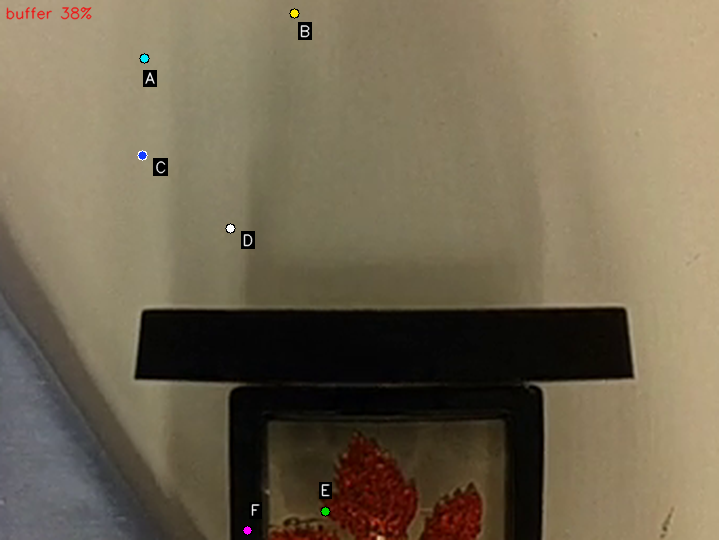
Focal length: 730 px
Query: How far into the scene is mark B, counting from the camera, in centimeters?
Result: about 18.5 cm
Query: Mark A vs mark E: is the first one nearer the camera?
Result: no
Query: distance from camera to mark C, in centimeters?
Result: about 17.9 cm
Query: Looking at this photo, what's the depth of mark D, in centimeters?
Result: about 17.5 cm
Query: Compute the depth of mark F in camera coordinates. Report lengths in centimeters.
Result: about 15.4 cm
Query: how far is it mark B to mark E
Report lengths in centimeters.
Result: about 12.6 cm
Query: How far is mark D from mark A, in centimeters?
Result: about 5.5 cm
